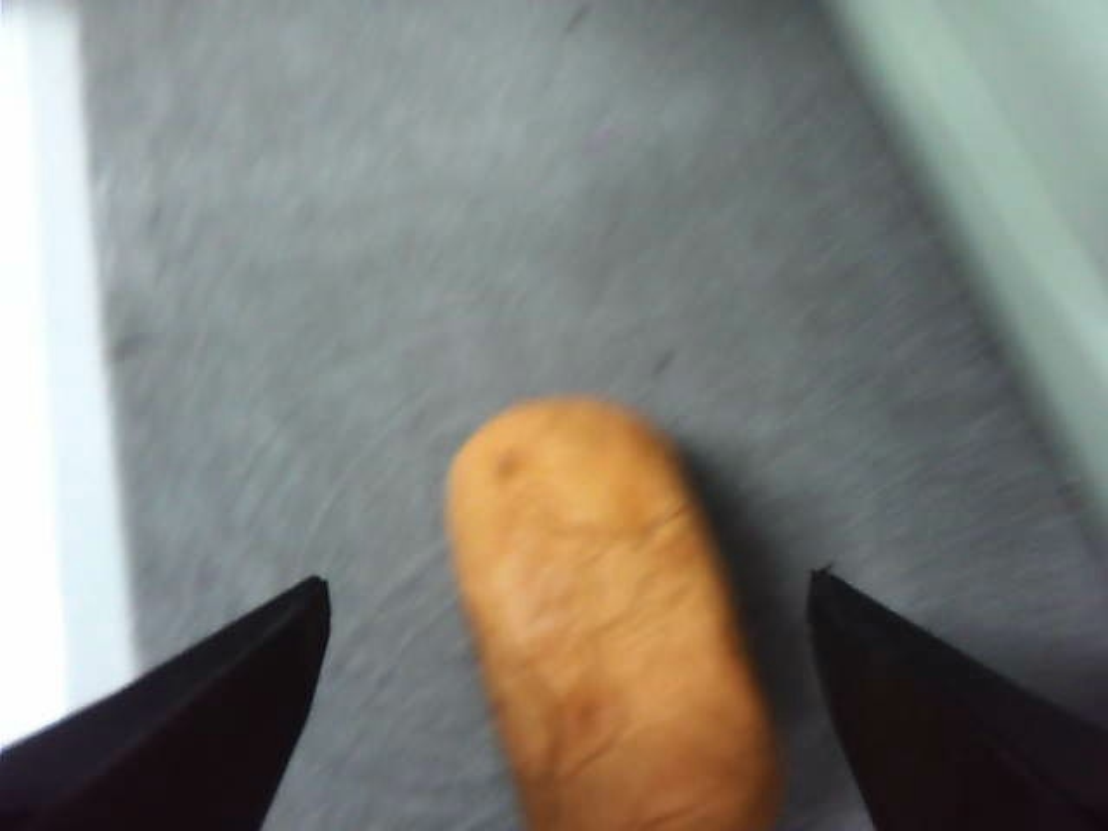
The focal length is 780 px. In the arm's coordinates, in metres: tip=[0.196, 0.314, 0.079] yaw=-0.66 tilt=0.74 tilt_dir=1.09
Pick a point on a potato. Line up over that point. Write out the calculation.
Potato: at (629, 705)
Going straight down, the gripper lands at: (592, 615)
Error right in the picture ≈ 0.007 m
Error up in the picture ≈ -0.015 m
Picture right, in the arm's axes = (cos(yaw), sin(yaw)) = (cos(-0.66), sin(-0.66)) = (0.790, -0.613)
Picture up, in the arm's axes = (-sin(yaw), cos(yaw)) = (0.613, 0.790)
Move = error right · picture right + error up · picture up = 0.007 · (0.790, -0.613) + (-0.015) · (0.613, 0.790) = (-0.004, -0.016) m
Target = tip + move = (0.196, 0.314) + (-0.004, -0.016) = (0.192, 0.298) m
Length of the move = √((-0.004)² + (-0.016)²) = 0.016 m
Lined up to begin with (within 0.02 m)? 0.016 < 0.02, so yes
